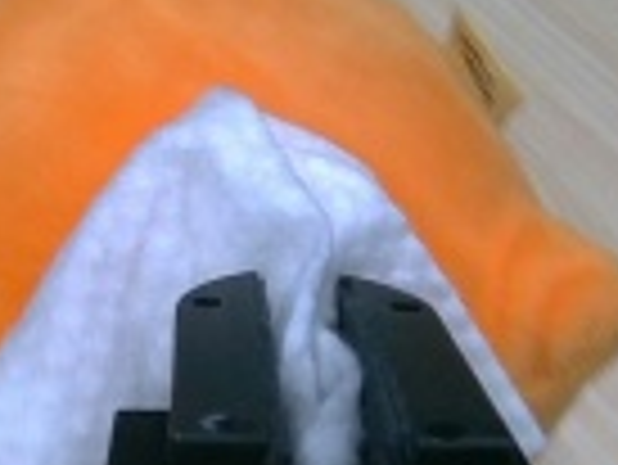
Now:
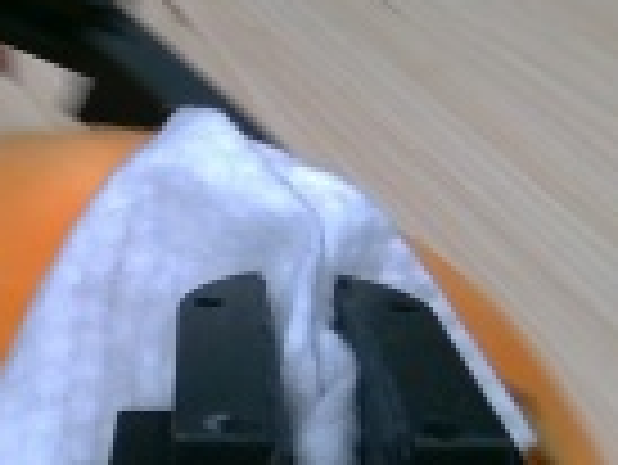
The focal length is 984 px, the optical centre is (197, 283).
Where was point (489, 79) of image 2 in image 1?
out of view
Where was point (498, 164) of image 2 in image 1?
out of view
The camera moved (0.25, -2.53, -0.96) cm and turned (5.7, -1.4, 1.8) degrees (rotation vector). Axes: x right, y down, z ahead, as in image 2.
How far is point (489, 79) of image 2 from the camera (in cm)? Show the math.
In image 1: out of view, so can't triangulate
Depth by eye ≈ 36.4 cm
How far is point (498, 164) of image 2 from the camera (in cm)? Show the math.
In image 1: out of view, so can't triangulate
Depth by eye ≈ 32.7 cm
